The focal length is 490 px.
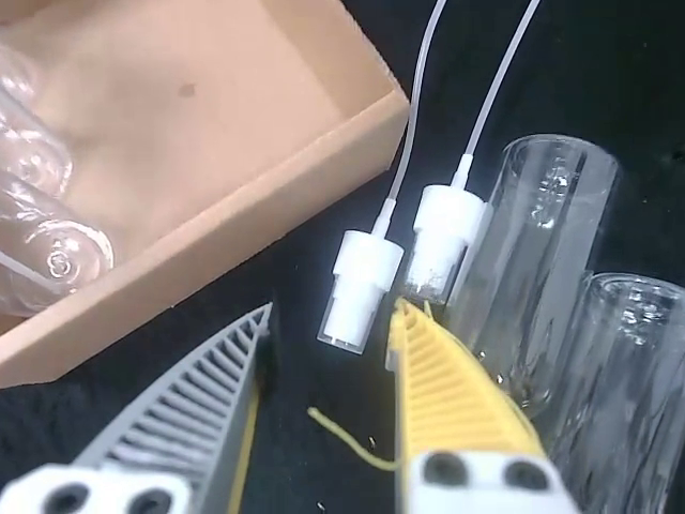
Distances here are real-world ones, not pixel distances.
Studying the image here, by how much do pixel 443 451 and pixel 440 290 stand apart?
0.368ft

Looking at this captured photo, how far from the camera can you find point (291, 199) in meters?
0.169

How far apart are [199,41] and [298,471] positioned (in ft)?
0.644

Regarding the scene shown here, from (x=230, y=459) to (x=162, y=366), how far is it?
0.110 metres

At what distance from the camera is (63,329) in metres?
0.146

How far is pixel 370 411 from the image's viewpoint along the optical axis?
0.184 meters

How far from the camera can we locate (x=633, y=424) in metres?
0.177

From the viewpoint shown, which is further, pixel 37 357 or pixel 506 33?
pixel 506 33

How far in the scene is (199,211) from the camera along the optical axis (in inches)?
8.35

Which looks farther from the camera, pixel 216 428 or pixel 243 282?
pixel 243 282

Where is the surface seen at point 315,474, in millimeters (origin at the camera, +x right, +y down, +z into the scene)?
(-5, 82, 179)

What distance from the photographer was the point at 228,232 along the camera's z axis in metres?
0.159

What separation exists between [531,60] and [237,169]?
0.144 metres

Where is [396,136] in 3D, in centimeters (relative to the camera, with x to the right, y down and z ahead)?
(2.5, -4.2, 17.7)

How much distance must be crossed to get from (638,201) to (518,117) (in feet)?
0.201

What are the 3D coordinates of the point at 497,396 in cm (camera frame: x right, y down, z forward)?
(3.3, 2.9, 9.6)

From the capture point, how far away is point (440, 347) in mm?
112

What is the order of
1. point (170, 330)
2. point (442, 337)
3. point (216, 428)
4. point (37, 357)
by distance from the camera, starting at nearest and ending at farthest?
point (216, 428), point (442, 337), point (37, 357), point (170, 330)

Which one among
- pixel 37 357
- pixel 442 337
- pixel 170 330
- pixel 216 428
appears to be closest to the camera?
pixel 216 428

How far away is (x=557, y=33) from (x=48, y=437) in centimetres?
27.7

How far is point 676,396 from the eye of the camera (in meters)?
0.178

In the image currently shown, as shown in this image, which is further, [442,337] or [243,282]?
[243,282]

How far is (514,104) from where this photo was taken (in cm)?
22.0
